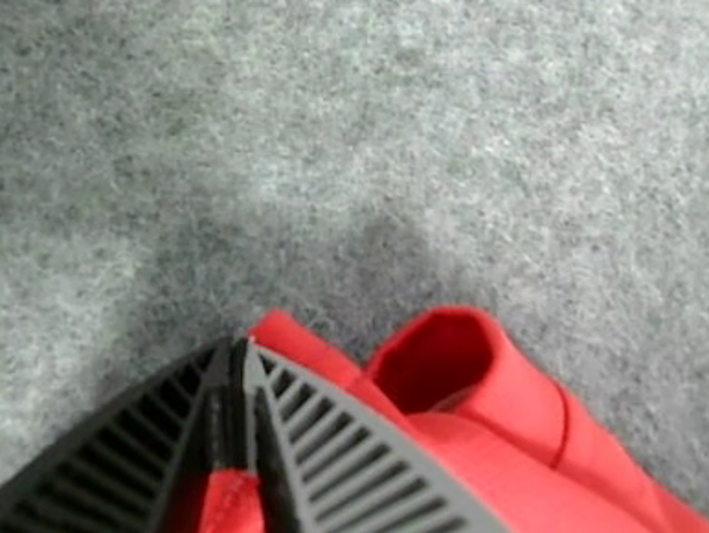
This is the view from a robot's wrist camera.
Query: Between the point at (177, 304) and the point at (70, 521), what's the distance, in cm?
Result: 6.9 cm
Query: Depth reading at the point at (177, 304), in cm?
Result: 15.1 cm
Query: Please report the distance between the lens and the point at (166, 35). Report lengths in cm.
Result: 14.9 cm
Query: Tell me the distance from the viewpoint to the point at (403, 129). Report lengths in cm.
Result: 16.5 cm
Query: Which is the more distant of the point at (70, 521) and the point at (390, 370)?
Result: the point at (390, 370)
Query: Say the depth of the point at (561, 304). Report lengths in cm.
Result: 17.7 cm
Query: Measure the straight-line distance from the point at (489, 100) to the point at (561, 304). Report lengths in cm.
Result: 4.4 cm
